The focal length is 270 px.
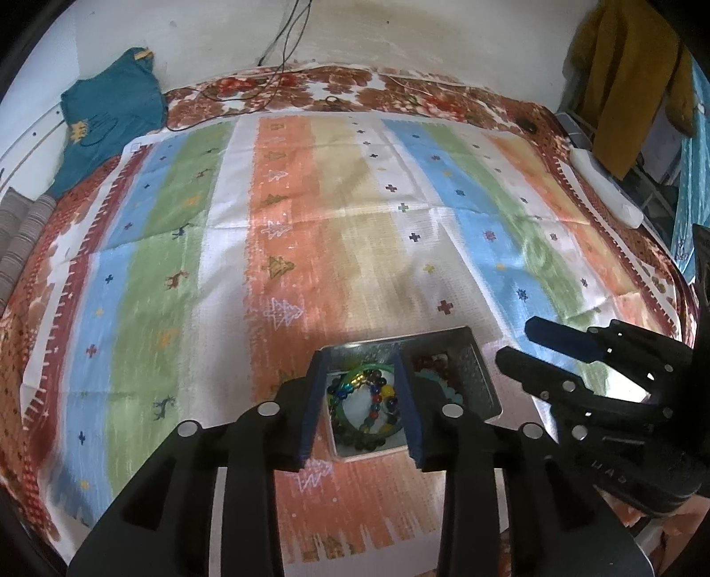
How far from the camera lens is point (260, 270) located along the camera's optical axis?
315 millimetres

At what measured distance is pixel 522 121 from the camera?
776 mm

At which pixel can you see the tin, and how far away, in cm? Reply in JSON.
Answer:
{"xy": [470, 373], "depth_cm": 23.2}

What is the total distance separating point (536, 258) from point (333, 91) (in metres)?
0.72

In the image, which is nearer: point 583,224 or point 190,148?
point 190,148

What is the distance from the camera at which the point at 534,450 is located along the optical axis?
2.15 inches

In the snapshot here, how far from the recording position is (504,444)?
61 millimetres

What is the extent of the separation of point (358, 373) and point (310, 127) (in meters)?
0.55

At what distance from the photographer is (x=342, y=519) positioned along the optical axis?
173mm

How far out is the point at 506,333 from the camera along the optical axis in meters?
0.29

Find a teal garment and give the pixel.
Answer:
(111, 111)

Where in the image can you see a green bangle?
(355, 377)

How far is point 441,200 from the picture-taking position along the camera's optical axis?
1.428ft

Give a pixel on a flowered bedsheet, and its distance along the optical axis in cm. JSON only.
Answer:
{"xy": [310, 89], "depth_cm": 65.8}

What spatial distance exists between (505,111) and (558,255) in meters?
0.77

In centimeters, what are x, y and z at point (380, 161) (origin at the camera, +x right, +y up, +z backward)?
(3.8, 25.0, -47.8)

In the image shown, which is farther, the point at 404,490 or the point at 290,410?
the point at 404,490

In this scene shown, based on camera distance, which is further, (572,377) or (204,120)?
(204,120)

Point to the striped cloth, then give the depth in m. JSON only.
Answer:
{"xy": [310, 221], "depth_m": 0.372}

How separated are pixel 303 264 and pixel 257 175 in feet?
0.71

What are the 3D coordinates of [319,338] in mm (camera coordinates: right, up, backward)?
(-42, -48, -281)

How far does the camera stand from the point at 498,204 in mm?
466
